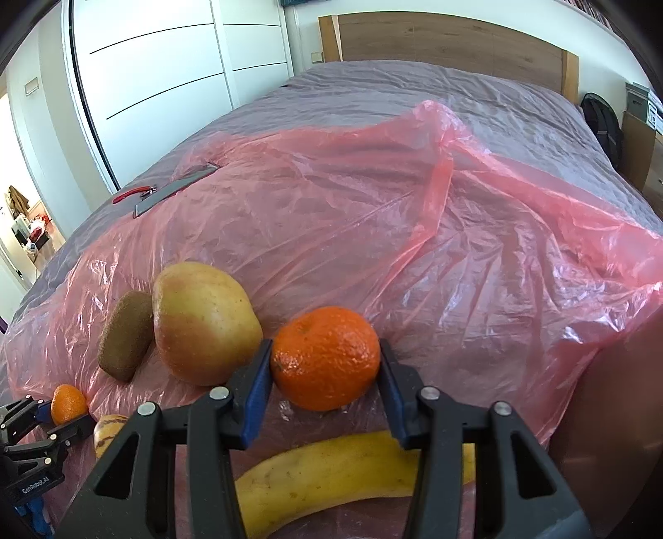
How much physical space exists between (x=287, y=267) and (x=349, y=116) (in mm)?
376

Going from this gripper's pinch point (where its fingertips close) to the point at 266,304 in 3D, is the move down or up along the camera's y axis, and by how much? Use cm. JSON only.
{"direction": "up", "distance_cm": 2.1}

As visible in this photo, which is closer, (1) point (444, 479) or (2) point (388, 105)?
(1) point (444, 479)

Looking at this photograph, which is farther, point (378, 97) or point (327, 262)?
point (378, 97)

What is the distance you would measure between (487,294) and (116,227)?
44.9 centimetres

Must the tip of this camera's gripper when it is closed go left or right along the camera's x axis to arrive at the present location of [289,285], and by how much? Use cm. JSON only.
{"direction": "left", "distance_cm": 2.3}

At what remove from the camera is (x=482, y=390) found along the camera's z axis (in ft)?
0.320

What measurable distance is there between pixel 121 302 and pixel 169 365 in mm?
86

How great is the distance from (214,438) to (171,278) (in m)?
0.089

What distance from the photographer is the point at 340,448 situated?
8.7cm

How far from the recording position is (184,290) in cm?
11.2

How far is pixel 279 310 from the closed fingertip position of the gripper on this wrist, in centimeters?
3.8

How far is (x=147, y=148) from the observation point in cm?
69.4

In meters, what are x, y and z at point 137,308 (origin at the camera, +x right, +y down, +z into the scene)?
(-0.136, 0.022, 0.149)

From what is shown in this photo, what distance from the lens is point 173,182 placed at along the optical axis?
36.8cm

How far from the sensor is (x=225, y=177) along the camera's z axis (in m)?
0.276

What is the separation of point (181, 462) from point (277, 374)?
0.246 ft

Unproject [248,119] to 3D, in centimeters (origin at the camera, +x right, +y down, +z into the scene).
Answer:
(-19.5, -41.3, 54.8)

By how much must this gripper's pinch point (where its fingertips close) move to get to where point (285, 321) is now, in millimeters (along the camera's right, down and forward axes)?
(-23, -12, 14)

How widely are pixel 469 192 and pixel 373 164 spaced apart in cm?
9.7

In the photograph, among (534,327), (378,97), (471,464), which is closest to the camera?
(471,464)

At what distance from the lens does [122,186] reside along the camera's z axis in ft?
2.145

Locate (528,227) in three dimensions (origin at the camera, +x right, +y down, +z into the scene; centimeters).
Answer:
(15.6, -3.9, 14.5)

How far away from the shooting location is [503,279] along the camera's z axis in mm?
131

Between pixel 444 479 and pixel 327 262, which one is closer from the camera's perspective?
pixel 444 479

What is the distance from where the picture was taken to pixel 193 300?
0.111 m

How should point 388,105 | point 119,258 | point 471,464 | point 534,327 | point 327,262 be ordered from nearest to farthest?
point 471,464, point 534,327, point 327,262, point 119,258, point 388,105
